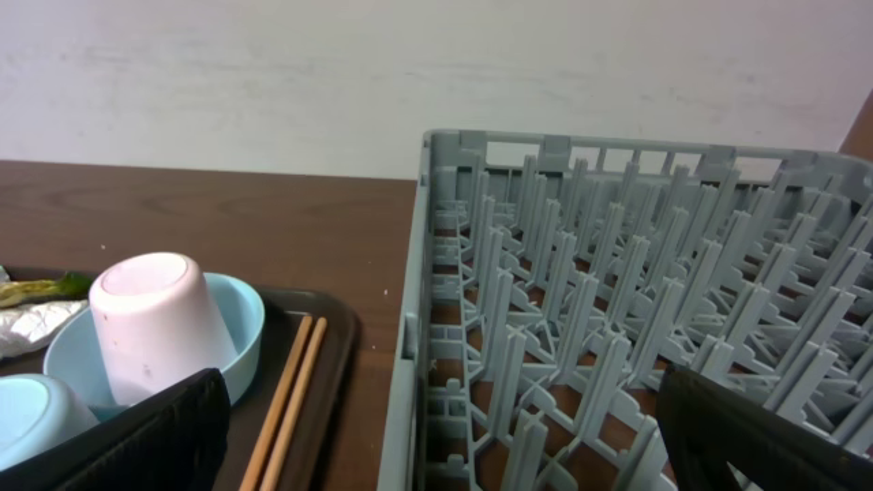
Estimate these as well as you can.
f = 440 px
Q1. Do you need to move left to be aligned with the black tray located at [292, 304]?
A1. Yep.

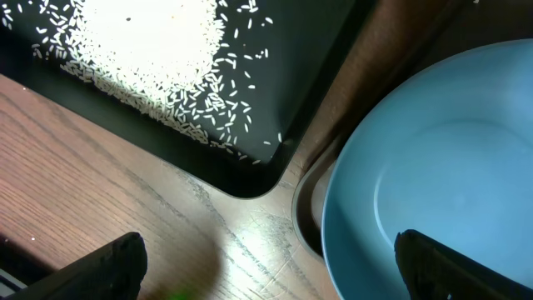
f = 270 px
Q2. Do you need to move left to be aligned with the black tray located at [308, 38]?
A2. Nope.

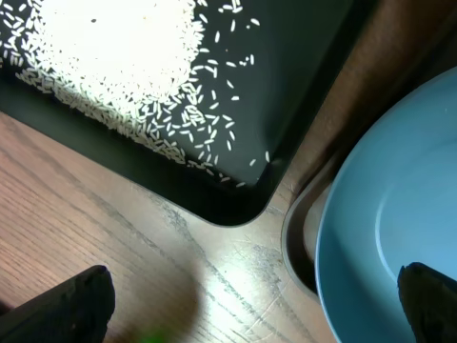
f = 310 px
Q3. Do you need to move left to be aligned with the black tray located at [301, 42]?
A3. Nope.

